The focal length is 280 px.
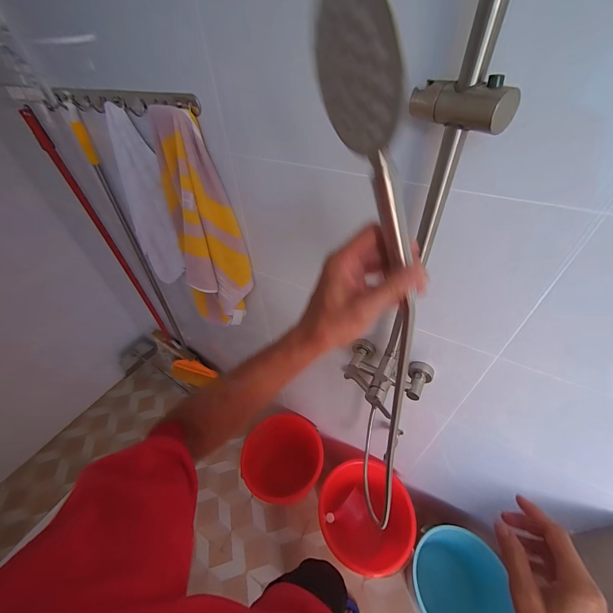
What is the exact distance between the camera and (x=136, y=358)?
1.734m

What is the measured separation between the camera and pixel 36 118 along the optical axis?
2.533 ft

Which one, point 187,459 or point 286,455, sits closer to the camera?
point 187,459

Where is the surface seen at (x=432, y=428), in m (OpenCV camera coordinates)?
(0.460, 0.445, 1.022)

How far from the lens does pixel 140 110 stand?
1.876 ft

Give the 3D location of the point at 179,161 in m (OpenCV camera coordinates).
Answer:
(-0.246, -0.283, 0.543)

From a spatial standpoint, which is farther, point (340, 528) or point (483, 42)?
point (340, 528)

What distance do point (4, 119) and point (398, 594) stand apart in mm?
2347

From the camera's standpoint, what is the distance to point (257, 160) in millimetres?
551

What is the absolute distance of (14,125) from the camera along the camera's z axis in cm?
107.3

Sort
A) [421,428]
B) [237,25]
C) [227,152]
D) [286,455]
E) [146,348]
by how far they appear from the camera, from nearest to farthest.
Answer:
[237,25]
[227,152]
[421,428]
[286,455]
[146,348]

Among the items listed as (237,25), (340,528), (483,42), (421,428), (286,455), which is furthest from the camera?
(286,455)

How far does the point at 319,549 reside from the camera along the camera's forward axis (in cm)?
118.2

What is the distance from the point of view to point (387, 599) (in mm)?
1088

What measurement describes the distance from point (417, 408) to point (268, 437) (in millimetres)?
685

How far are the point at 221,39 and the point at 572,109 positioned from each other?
1.557 metres

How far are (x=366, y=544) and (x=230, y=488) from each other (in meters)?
0.684

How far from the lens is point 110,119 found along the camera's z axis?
0.586m

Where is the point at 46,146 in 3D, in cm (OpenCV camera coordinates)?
(-75.4, -46.5, 80.9)

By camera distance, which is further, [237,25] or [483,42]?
[237,25]

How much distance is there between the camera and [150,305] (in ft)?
4.362

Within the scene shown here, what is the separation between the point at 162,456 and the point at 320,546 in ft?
4.186

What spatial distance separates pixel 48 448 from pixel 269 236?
181.3 centimetres
